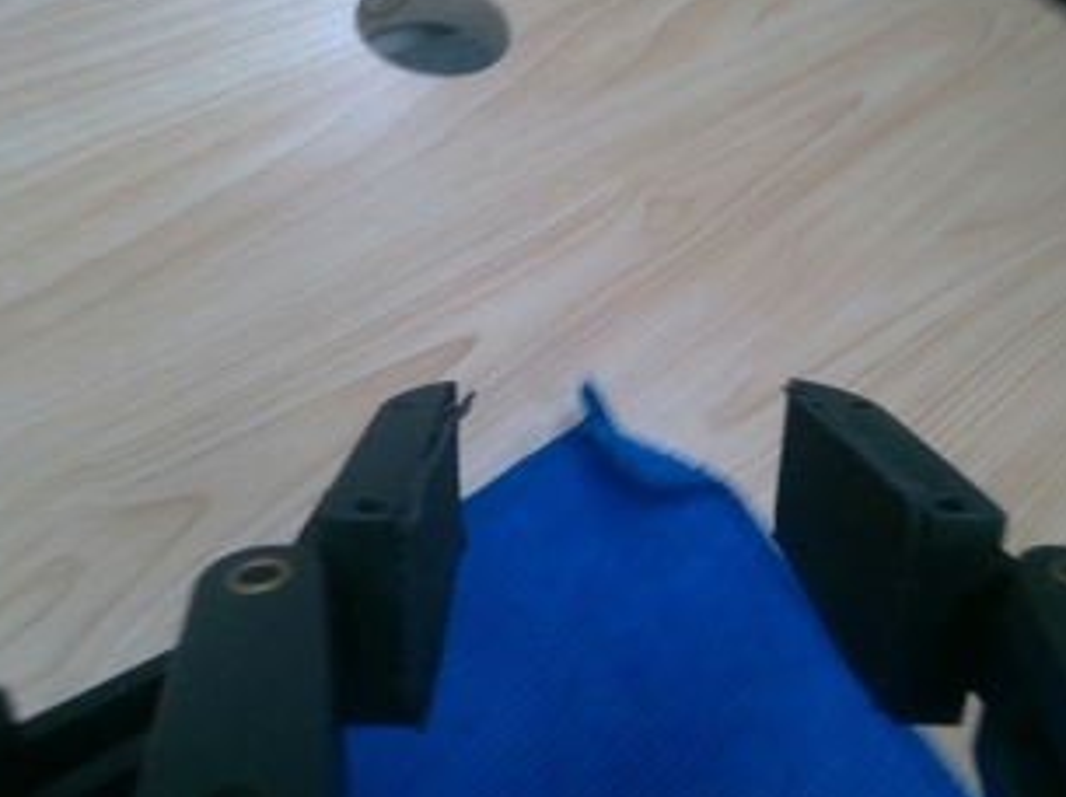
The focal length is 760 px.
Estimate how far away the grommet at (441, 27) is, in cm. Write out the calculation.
Physical size ~ 4.9 cm
Edges: (358, 27), (508, 27)
Size in the image = 508 - 358 = 150 px
Depth = focal length * physical size / size in the image = 760 * 4.9 / 150 = 24.8 cm
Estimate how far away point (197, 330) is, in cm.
17.7
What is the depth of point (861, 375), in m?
0.208
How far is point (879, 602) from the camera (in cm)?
7.7
